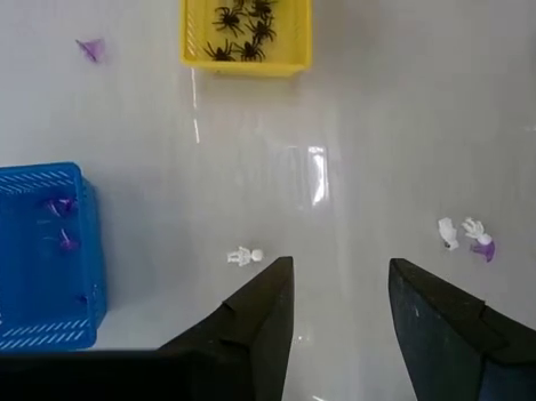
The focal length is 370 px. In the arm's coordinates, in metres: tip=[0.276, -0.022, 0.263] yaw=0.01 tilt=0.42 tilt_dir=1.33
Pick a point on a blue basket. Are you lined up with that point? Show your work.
Blue basket: pixel (23, 285)
Spot straight below the gripper: (291, 243)
Gap right in the picture: about -0.250 m
Gap up in the picture: about -0.037 m
Picture right, in the arm's axes = (cos(yaw), sin(yaw)) = (cos(0.01), sin(0.01)) = (1.000, 0.010)
Picture up, in the arm's axes = (-sin(yaw), cos(yaw)) = (-0.010, 1.000)
Move = gap right * picture right + gap up * picture up = -0.250 * (1.000, 0.010) + (-0.037) * (-0.010, 1.000) = (-0.250, -0.040) m
Target = tip + move = (0.276, -0.022) + (-0.250, -0.040) = (0.026, -0.062) m
Distance to move = sqrt((-0.250)^2 + (-0.040)^2) = 0.253 m
Lined up (within 0.02 m)? 0.253 >= 0.02, so no
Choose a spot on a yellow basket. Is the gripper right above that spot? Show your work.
Yellow basket: pixel (287, 50)
Spot straight below the gripper: (291, 243)
Gap right in the picture: about -0.005 m
Gap up in the picture: about 0.193 m
Picture right, in the arm's axes = (cos(yaw), sin(yaw)) = (cos(0.01), sin(0.01)) = (1.000, 0.010)
Picture up, in the arm's axes = (-sin(yaw), cos(yaw)) = (-0.010, 1.000)
Move = gap right * picture right + gap up * picture up = -0.005 * (1.000, 0.010) + 0.193 * (-0.010, 1.000) = (-0.007, 0.193) m
Target = tip + move = (0.276, -0.022) + (-0.007, 0.193) = (0.269, 0.171) m
Distance to move = sqrt((-0.007)^2 + 0.193^2) = 0.193 m
Lined up (within 0.02 m)? 0.193 >= 0.02, so no
